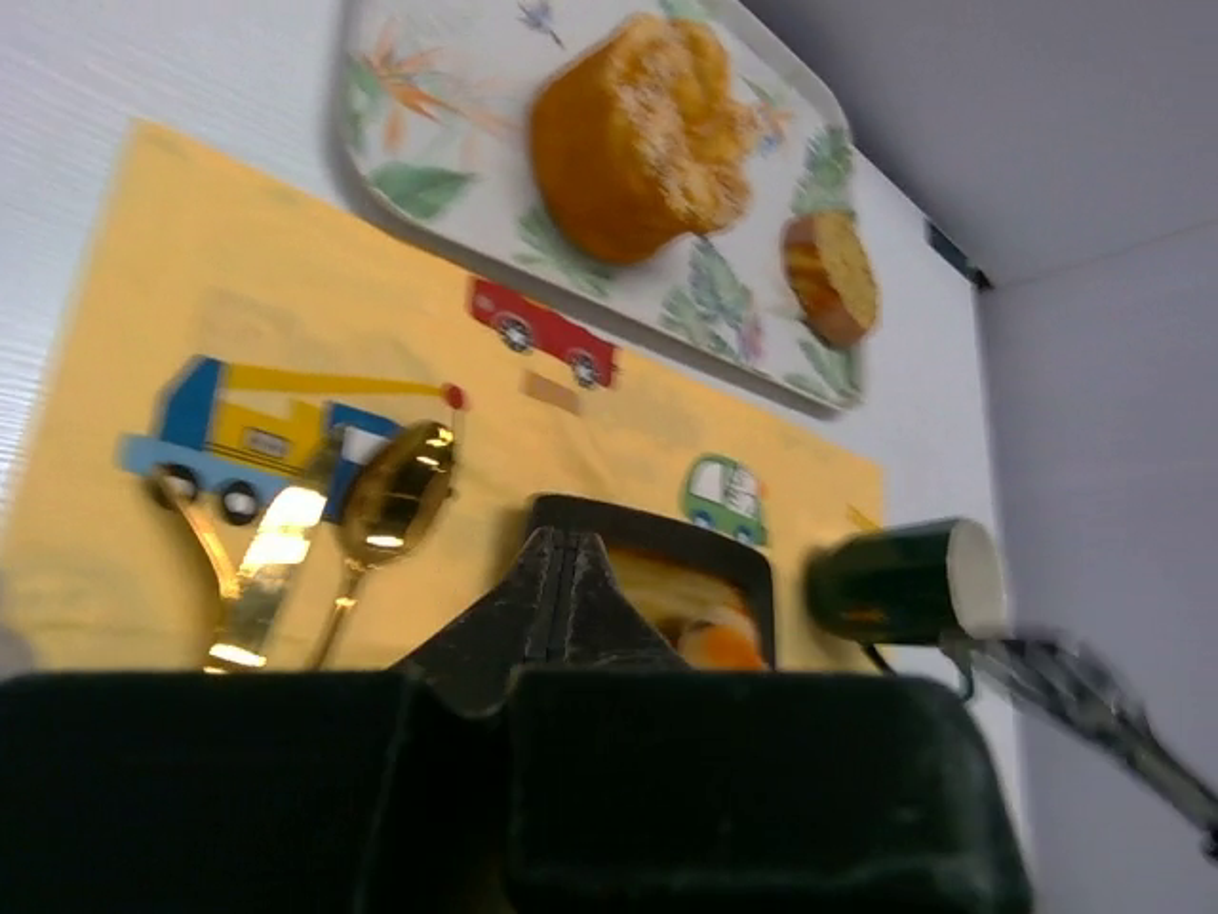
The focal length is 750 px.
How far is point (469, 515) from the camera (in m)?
0.356
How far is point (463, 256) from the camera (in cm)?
38.1
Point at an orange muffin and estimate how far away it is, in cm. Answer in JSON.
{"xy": [640, 134], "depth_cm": 36.0}
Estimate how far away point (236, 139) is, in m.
0.313
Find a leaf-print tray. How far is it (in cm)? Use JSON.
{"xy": [442, 77], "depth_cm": 38.7}
